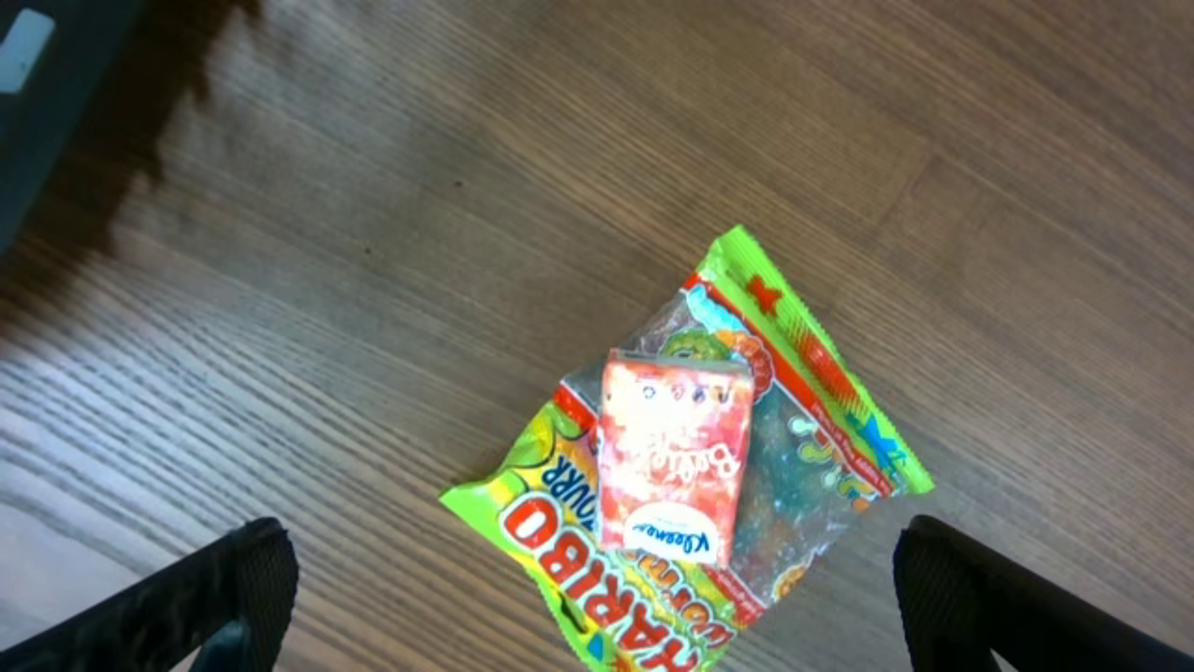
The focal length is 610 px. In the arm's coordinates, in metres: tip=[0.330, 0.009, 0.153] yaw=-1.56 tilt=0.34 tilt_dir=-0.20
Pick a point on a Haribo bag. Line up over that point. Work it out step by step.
Haribo bag: pixel (653, 613)
Where the gripper would land: (569, 366)
Gap right in the picture ~ 0.035 m
Gap up in the picture ~ -0.098 m
Picture right, in the arm's axes = (cos(yaw), sin(yaw)) = (cos(-1.56), sin(-1.56)) = (0.011, -1.000)
Picture up, in the arm's axes = (-sin(yaw), cos(yaw)) = (1.000, 0.011)
Move = gap right * picture right + gap up * picture up = 0.035 * (0.011, -1.000) + (-0.098) * (1.000, 0.011) = (-0.098, -0.036) m
Target = tip + move = (0.330, 0.009) + (-0.098, -0.036) = (0.232, -0.027) m
Length of the move = sqrt((-0.098)**2 + (-0.036)**2) = 0.104 m
Lined up already (within 0.02 m)? 0.104 >= 0.02, so no
